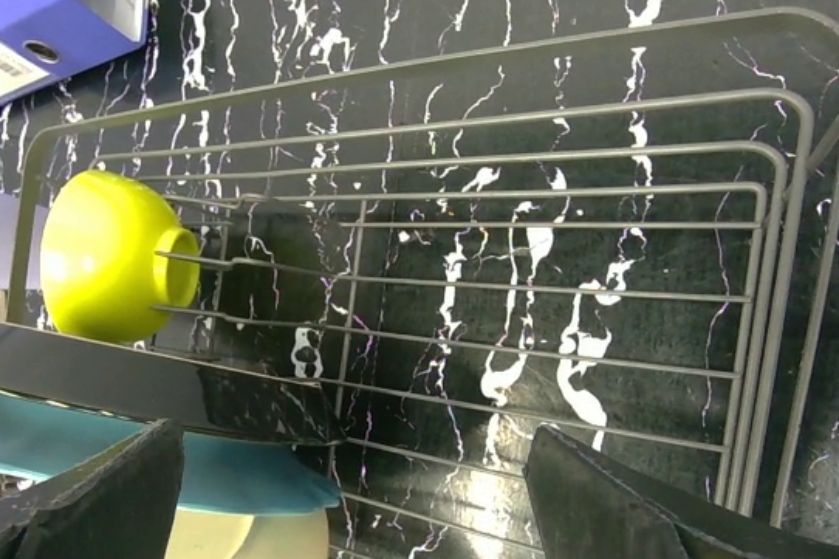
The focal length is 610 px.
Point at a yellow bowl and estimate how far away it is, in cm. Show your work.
Position in the image: (104, 271)
Endpoints: (43, 244), (197, 275)
Size in pixels = sqrt((197 - 43)**2 + (275 - 244)**2) = 157 px
Real size ~ 8.8 cm
Depth = focal length * real size / size in pixels = 610 * 8.8 / 157 = 34.2 cm
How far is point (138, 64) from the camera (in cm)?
50.1
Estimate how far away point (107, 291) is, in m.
0.34
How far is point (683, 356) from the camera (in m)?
0.27
